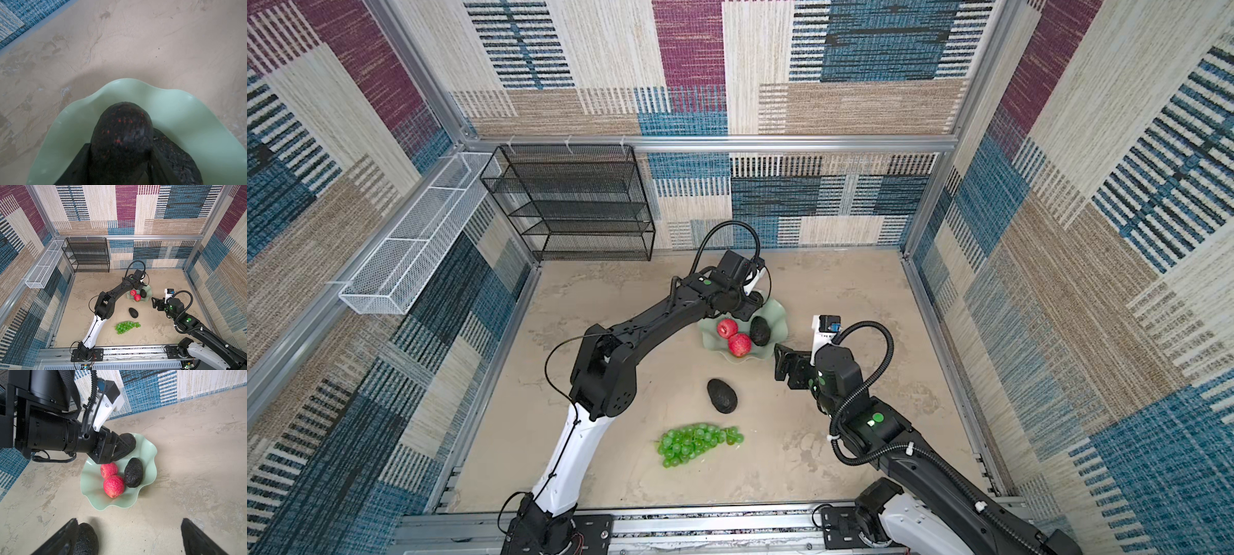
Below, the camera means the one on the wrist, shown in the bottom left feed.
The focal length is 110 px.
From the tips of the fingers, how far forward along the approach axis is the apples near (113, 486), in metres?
0.168 m forward.

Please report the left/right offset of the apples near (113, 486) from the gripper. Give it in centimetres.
Roughly 3.8 cm left for the apples near (113, 486).

